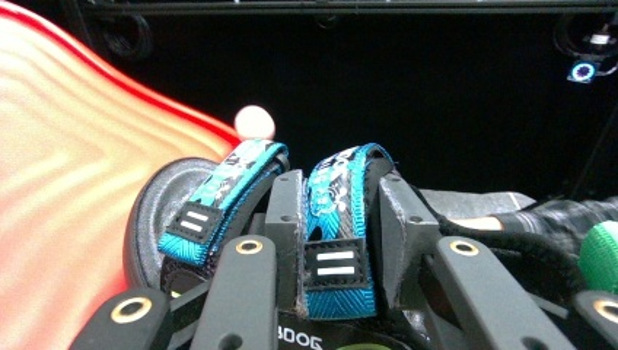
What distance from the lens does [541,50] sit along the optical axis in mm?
1208

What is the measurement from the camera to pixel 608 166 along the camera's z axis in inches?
50.76

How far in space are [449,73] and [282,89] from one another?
74.6 centimetres

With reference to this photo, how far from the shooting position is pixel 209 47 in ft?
4.81

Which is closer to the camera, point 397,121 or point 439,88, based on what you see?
point 439,88

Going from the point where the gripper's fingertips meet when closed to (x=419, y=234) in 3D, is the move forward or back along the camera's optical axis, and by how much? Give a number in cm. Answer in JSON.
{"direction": "back", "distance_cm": 4.0}

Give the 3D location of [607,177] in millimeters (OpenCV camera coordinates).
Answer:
(1247, 8, 1315)

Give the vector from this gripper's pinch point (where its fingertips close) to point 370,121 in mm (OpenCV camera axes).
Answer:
(287, -264, 1407)

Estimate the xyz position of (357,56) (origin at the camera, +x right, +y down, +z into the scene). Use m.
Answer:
(0.210, -0.514, 1.361)

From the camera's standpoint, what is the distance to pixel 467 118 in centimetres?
142.1

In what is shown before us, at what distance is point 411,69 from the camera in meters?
1.35

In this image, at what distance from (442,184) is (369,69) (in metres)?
0.72

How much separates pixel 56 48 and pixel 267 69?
1257mm

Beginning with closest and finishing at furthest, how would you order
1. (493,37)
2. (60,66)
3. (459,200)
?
(60,66)
(493,37)
(459,200)

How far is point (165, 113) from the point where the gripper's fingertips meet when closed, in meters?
0.24

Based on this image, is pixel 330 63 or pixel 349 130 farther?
pixel 349 130

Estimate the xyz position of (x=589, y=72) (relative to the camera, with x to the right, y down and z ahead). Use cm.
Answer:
(102.5, -37.7, 114.9)

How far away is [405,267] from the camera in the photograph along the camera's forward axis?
76mm

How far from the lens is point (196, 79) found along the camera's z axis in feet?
5.17

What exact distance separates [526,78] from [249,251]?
1556mm

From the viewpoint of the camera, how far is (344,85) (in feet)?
4.74

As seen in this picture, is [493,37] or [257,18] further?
[257,18]

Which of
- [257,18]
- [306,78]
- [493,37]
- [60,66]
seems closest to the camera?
[60,66]

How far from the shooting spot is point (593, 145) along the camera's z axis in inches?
49.86

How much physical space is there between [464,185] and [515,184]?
234 millimetres

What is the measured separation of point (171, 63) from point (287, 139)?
2.239 ft

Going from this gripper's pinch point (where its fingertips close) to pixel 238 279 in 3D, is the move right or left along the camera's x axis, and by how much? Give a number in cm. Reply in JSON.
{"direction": "left", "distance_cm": 2.3}
